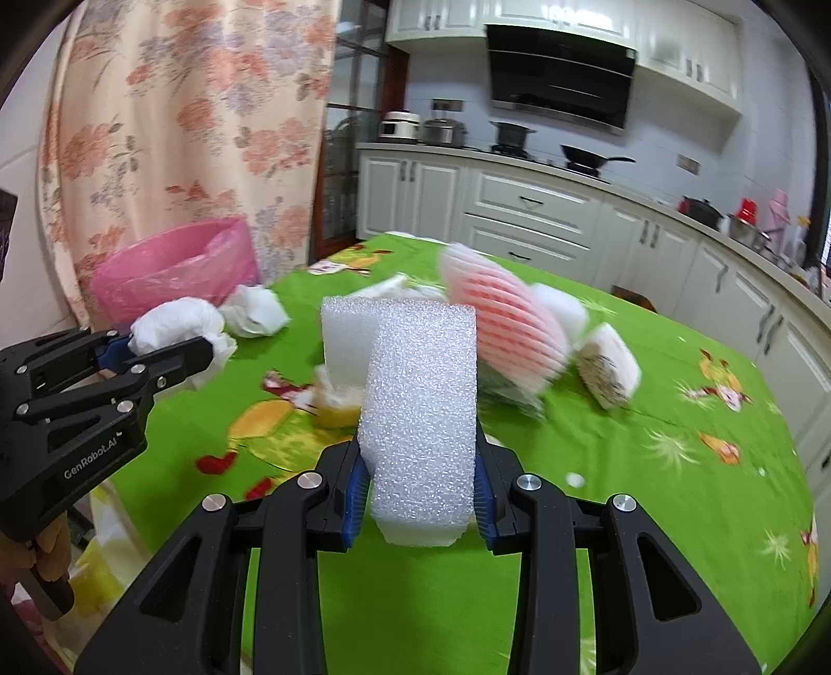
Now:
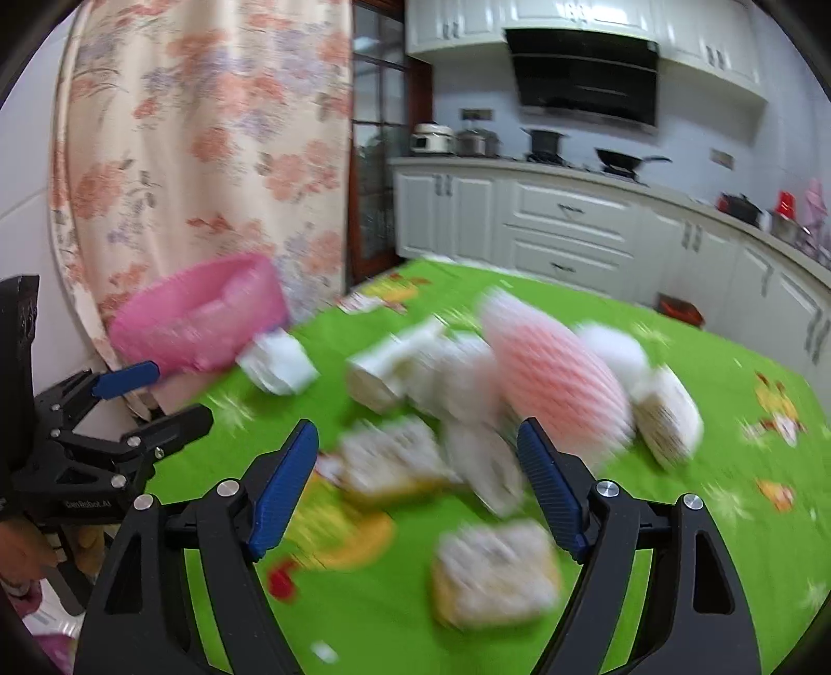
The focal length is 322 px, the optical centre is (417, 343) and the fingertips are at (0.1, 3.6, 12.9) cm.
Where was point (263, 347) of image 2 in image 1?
[243, 294]
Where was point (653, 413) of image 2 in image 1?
[593, 360]
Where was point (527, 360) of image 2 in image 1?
[480, 296]
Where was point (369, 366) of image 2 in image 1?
[339, 310]
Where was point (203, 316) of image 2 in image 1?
[187, 266]
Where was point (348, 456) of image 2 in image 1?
[321, 380]
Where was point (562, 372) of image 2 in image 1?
[510, 308]
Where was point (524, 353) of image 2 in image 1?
[478, 290]
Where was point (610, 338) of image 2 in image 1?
[554, 294]
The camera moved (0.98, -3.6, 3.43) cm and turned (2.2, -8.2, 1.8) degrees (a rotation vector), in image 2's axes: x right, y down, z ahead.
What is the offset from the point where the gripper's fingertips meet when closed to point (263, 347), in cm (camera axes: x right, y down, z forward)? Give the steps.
In image 1: (243, 294)
Lens distortion: too large to triangulate
Depth: about 27.3 cm
Right of the camera: about -14.2 cm
Down from the camera: about 0.3 cm
Offset = (right, down, depth) - fingertips = (-14.2, 0.3, 27.3) - (0.1, 3.6, 12.9) = (-14.3, -3.3, 14.4) cm
If I closed now, would that point be between the fingertips? no
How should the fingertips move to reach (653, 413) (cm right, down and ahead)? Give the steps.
In image 1: (593, 360)
Lens distortion: too large to triangulate
Depth: about 19.7 cm
Right of the camera: about 18.5 cm
Down from the camera: about 5.5 cm
Offset = (right, down, depth) - fingertips = (18.5, 5.5, 19.7) - (0.1, 3.6, 12.9) = (18.4, 1.9, 6.8) cm
If I closed now, would that point be between the fingertips? no
